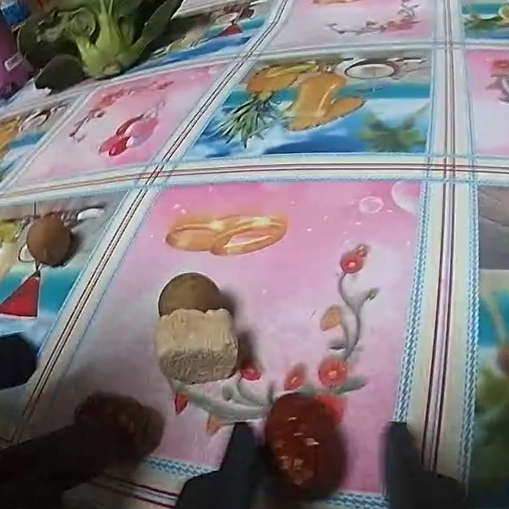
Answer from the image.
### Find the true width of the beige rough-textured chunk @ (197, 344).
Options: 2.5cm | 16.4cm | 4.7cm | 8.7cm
2.5cm

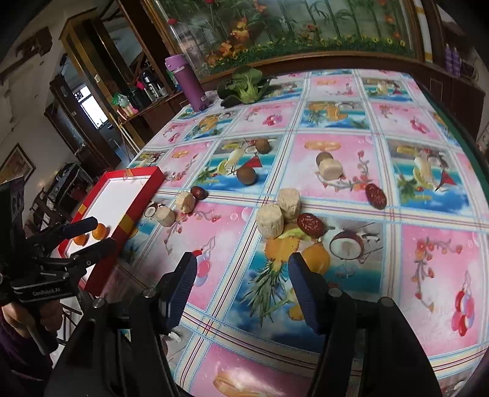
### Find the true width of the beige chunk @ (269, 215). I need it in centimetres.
2.5cm

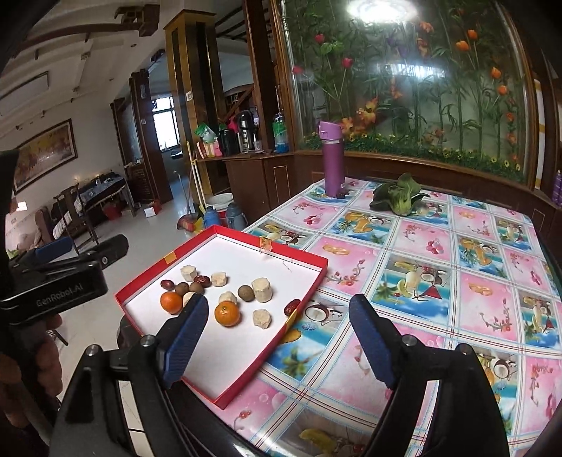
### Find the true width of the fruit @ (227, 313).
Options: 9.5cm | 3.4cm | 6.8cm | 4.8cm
3.4cm

